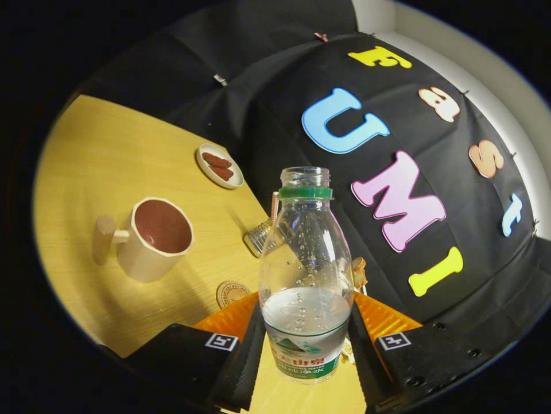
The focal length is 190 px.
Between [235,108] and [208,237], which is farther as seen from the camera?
[235,108]

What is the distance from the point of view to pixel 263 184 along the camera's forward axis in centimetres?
74.4

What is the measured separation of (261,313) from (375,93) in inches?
35.90

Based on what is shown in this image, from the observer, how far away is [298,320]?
0.088 m

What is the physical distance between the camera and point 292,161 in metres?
0.702

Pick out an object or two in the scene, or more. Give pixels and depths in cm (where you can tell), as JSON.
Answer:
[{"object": "round cork coaster", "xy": [232, 293], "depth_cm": 26.9}, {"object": "wooden table", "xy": [108, 155]}, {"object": "small white dish", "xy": [219, 165], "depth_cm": 62.1}, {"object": "clear plastic bottle", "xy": [306, 270]}, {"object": "cream cup", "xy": [154, 238]}]

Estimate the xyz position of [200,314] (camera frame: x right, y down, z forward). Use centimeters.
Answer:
(-11.0, 16.1, 19.9)

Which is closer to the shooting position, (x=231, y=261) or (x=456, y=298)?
(x=231, y=261)

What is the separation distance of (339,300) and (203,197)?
1.415 feet

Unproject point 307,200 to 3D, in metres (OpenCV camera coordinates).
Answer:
(0.017, -0.004, 0.101)

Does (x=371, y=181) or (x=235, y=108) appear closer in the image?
(x=371, y=181)

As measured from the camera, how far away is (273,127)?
0.732 metres

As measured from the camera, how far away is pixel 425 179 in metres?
0.533

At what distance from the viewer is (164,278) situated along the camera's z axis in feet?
0.700

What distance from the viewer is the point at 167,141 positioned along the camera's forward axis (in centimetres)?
50.8

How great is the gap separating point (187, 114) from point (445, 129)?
125.1 cm

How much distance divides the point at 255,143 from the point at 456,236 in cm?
96.6

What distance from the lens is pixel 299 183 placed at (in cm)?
10.3
